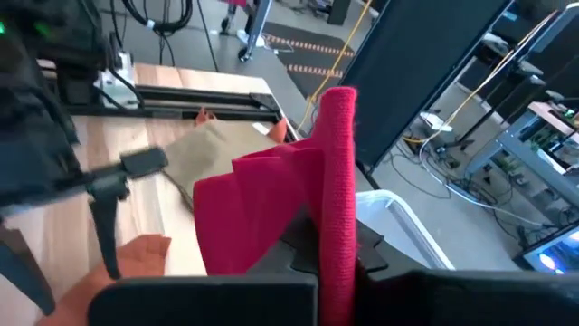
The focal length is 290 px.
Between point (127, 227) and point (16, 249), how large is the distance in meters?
0.184

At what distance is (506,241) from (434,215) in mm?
650

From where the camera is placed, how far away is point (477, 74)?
2.982m

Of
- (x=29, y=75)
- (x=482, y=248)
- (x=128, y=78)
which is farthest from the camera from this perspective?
(x=482, y=248)

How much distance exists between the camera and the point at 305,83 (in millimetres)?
2625

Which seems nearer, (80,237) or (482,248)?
(80,237)

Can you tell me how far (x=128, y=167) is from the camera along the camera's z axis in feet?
0.783

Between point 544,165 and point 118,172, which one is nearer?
point 118,172

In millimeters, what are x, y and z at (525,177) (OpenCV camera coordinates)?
(2213, 129, 2771)

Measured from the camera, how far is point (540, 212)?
2676mm

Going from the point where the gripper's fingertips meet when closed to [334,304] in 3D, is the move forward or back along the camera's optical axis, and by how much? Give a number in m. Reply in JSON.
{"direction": "back", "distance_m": 0.045}

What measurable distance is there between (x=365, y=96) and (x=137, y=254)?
1.732 m

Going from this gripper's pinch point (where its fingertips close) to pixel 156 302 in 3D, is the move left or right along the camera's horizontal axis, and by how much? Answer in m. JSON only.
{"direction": "left", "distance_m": 0.027}

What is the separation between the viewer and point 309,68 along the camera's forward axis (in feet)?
9.507

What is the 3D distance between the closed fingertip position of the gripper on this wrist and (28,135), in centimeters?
17.4

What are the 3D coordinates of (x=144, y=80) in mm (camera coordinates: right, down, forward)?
(-304, -172, 593)

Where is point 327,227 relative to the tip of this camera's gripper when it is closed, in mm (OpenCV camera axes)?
(-2, -3, -39)

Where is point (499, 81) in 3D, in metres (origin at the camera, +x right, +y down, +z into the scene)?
(1.894, -0.765, 2.665)

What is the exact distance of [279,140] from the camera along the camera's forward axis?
0.605m

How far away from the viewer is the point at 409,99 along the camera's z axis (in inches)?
69.63

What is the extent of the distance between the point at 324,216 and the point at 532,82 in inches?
127.67

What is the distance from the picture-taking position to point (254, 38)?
2680 millimetres

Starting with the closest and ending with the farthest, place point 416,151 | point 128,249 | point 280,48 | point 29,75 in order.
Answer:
point 29,75 < point 128,249 < point 416,151 < point 280,48

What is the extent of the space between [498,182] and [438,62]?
1.829 metres

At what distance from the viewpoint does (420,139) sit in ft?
8.890

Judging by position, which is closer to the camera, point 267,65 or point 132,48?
point 132,48

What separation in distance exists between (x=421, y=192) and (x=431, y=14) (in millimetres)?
1234
